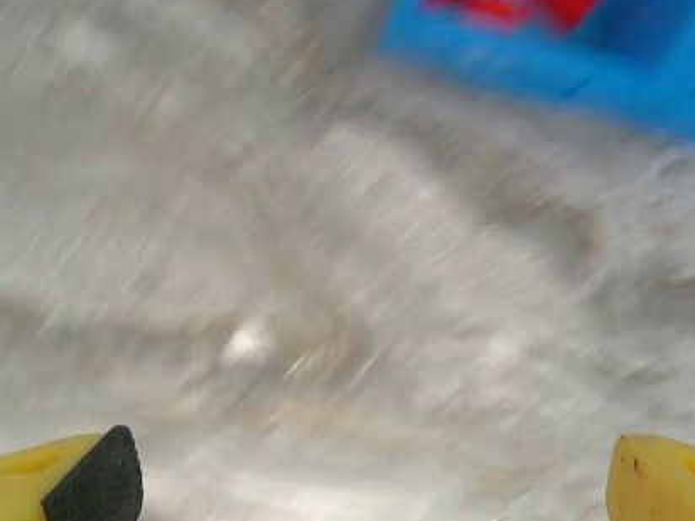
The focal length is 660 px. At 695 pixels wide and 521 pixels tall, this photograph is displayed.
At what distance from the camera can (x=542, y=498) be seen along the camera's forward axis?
33.9cm

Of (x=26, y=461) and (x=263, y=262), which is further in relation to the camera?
(x=263, y=262)

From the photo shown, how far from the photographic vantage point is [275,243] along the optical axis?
13.39 inches

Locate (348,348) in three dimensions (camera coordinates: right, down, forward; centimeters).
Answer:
(0.1, 4.4, 33.6)

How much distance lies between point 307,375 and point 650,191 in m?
0.234

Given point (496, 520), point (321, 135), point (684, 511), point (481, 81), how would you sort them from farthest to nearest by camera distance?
point (481, 81) > point (321, 135) > point (496, 520) > point (684, 511)

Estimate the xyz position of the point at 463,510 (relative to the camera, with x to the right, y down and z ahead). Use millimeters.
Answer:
(57, 122, 329)

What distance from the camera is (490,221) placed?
1.207ft

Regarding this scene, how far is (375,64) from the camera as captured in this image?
0.376 m

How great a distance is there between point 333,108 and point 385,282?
0.101 metres

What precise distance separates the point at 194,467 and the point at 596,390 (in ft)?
0.693

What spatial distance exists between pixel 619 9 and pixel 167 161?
278 millimetres

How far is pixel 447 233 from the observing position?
361 mm

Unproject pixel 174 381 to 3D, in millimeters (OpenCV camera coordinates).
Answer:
(-81, 57, 315)

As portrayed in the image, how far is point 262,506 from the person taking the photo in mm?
311

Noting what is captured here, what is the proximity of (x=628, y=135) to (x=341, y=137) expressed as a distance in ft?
0.593

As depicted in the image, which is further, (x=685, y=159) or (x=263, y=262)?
(x=685, y=159)

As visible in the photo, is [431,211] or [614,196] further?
[614,196]

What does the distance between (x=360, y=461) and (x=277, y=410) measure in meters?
0.047

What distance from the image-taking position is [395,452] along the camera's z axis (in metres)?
0.329

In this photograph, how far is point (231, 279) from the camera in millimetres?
332

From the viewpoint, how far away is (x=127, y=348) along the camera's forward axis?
0.314 m

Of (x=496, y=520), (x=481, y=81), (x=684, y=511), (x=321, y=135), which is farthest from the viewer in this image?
(x=481, y=81)
